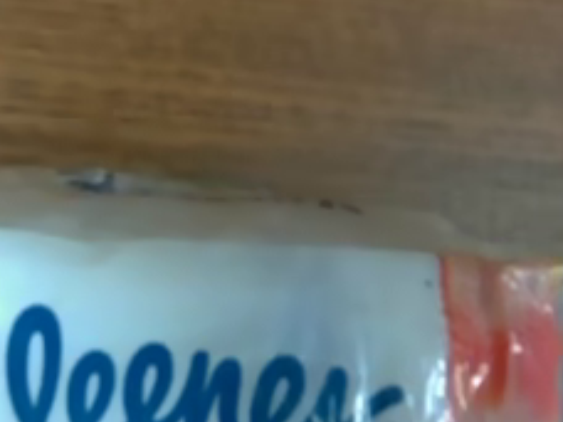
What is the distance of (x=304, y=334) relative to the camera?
2.52 inches

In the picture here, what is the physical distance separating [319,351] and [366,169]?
0.138 metres

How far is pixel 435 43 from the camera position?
0.665 ft

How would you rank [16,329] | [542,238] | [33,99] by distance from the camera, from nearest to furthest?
[16,329]
[33,99]
[542,238]

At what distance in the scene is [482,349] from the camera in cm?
7.0

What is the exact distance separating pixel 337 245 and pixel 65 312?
23mm

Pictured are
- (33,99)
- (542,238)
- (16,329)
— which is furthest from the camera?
(542,238)

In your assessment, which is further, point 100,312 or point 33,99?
point 33,99

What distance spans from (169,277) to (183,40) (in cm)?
13.0

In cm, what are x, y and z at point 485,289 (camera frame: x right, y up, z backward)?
(1.6, -0.6, -7.2)

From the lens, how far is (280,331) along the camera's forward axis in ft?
0.208

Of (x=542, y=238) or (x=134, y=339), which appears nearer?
(x=134, y=339)

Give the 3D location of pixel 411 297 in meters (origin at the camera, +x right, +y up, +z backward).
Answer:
(0.010, -0.007, -0.068)

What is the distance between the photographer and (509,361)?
0.232 ft

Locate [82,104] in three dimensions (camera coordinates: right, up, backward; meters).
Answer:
(-0.045, 0.024, -0.175)

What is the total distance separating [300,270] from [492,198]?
0.154 metres

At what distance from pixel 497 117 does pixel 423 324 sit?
151 mm

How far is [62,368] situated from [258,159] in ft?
0.444

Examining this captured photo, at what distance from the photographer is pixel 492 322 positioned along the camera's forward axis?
2.80 inches

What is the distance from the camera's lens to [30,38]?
17.0cm

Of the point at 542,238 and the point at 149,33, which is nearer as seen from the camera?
the point at 149,33

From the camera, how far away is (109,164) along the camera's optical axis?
178 mm

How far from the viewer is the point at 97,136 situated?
0.177m
